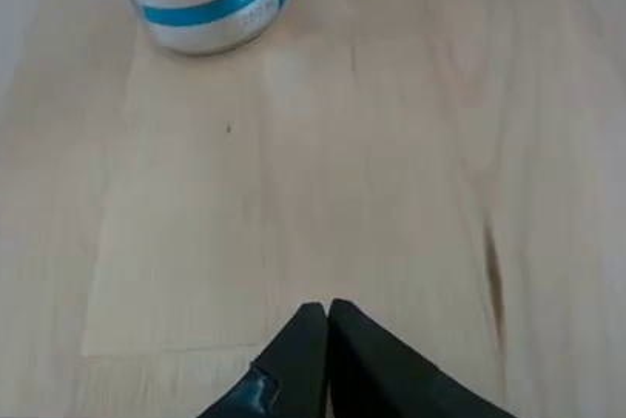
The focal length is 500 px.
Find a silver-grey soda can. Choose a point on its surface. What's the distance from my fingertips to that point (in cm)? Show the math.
Where the fingertips would meet: at (311, 330), depth ≈ 11.0 cm
Silver-grey soda can: at (207, 0), depth ≈ 16.5 cm
Forward = object depth − fingertip depth = 16.5 − 11.0 = 5.5 cm
Right of the fingertips ≈ -2.9 cm
Down from the fingertips ≈ -9.9 cm
Straight-line distance = √(forward² + right² + down²) = √(5.5² + (-2.9)² + (-9.9)²) = 11.7 cm
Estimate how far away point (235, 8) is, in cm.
16.9
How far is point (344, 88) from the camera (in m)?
0.164
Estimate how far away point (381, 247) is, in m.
0.132
